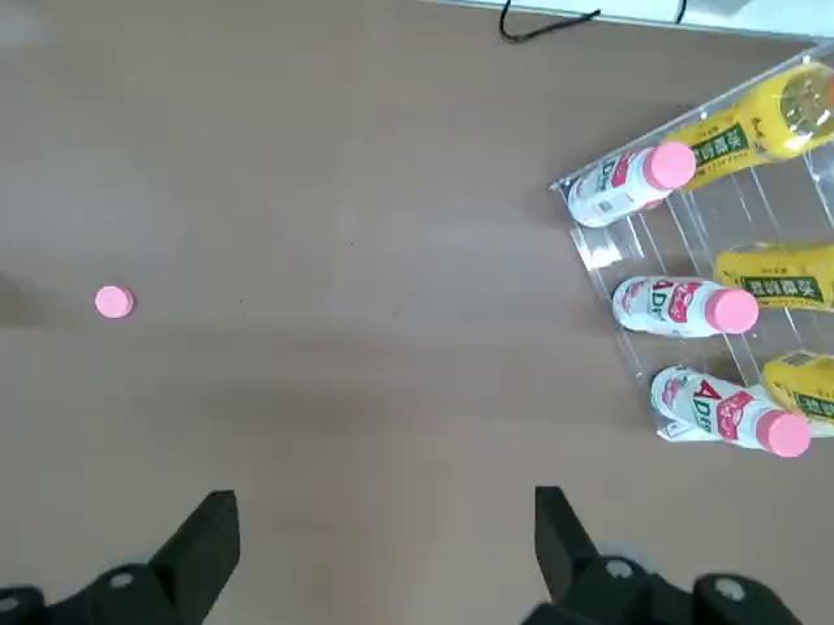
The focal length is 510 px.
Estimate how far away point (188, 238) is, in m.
0.62
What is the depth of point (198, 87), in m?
0.60
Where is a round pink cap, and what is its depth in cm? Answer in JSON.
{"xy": [670, 163], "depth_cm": 42.8}
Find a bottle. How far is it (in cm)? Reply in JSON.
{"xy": [630, 181], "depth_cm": 46.4}
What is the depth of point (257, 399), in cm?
63.0
